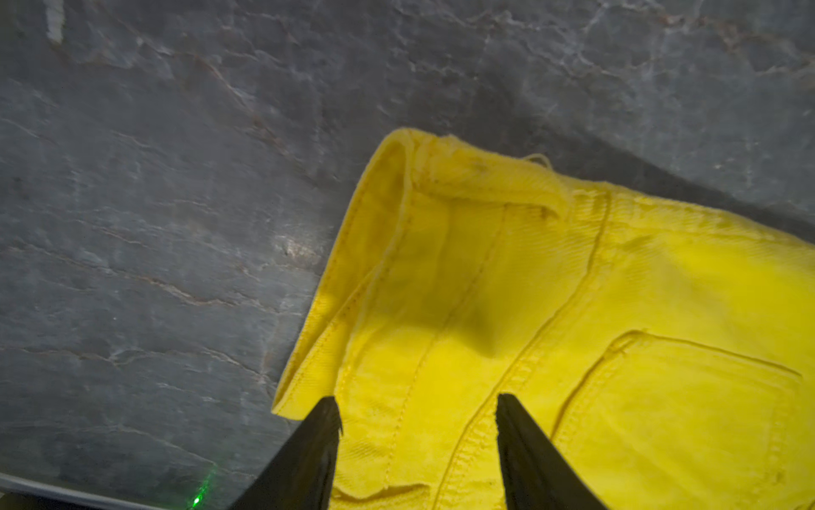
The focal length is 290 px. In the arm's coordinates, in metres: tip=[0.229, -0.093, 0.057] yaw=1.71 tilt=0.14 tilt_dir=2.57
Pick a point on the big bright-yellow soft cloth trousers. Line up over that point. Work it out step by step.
Big bright-yellow soft cloth trousers: at (612, 303)
Where the gripper would land: (403, 348)
Error right in the picture ≈ 0.086 m
Error up in the picture ≈ 0.020 m
Picture right, in the arm's axes = (cos(yaw), sin(yaw)) = (cos(1.71), sin(1.71)) = (-0.139, 0.990)
Picture up, in the arm's axes = (-sin(yaw), cos(yaw)) = (-0.990, -0.139)
Move = error right · picture right + error up · picture up = 0.086 · (-0.139, 0.990) + 0.020 · (-0.990, -0.139) = (-0.032, 0.082) m
Goal = tip + move = (0.229, -0.093) + (-0.032, 0.082) = (0.197, -0.011) m
Distance to move = √((-0.032)² + 0.082²) = 0.088 m
Lined up before the move (within 0.02 m)? 0.088 ≥ 0.02, so no
